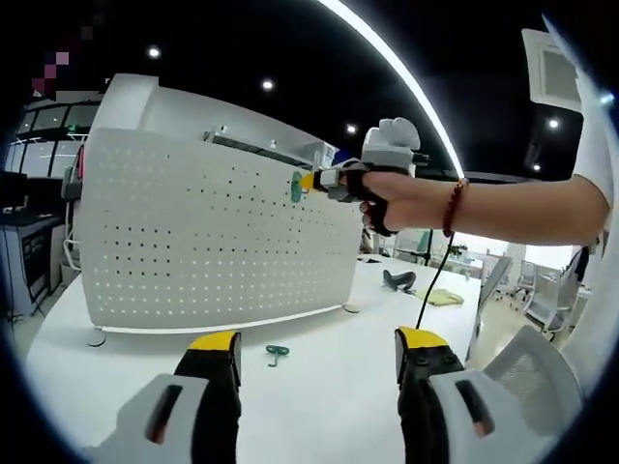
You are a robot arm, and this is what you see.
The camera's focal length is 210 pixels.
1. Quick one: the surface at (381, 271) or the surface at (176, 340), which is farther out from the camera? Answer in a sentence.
The surface at (381, 271) lies farther out.
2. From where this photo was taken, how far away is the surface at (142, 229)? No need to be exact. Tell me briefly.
254 mm, roughly.
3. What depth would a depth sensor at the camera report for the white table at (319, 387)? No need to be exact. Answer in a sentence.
I'd estimate 265 mm.
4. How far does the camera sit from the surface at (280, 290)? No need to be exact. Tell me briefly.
Around 466 mm.
